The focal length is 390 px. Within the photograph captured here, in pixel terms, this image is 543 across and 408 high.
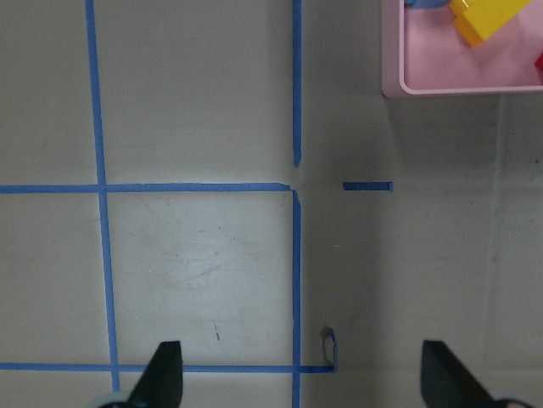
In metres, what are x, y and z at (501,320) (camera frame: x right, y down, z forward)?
(0.289, 0.145, 0.498)

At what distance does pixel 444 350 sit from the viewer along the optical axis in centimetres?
13.5

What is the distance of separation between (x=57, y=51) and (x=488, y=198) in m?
0.545

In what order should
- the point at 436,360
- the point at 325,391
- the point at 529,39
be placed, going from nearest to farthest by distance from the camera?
the point at 436,360 < the point at 529,39 < the point at 325,391

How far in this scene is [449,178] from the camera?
0.474 m

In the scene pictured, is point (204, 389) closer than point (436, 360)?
No

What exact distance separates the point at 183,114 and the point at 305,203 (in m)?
0.183

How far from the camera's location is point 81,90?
471mm

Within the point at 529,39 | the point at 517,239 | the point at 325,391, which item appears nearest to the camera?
the point at 529,39

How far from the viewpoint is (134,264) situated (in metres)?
0.501

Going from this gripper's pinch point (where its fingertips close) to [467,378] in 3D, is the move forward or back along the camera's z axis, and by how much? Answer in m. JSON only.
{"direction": "back", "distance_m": 0.042}

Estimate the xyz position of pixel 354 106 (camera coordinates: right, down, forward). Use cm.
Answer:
(9.5, -11.7, 46.6)

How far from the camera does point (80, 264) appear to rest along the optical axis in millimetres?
502

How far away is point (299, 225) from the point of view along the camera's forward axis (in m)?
0.488

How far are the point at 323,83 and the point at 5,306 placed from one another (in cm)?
49.6

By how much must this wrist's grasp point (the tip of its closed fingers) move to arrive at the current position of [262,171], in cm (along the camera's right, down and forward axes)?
(-2.6, -9.9, 32.0)

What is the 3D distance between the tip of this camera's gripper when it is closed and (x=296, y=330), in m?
0.363

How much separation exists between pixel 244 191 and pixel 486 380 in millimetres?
398

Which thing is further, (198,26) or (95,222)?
(95,222)

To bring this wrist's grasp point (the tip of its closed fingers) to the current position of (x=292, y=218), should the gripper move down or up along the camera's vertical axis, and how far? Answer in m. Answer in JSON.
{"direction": "up", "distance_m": 0.042}

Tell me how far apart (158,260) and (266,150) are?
19.6cm

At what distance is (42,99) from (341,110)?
14.15 inches

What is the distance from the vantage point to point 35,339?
20.45 inches

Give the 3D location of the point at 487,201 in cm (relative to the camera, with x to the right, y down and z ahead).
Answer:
(25.9, -0.6, 47.7)

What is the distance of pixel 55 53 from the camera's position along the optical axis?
18.33 inches

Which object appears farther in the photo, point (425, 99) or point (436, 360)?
point (425, 99)

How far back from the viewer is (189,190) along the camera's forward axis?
486 mm
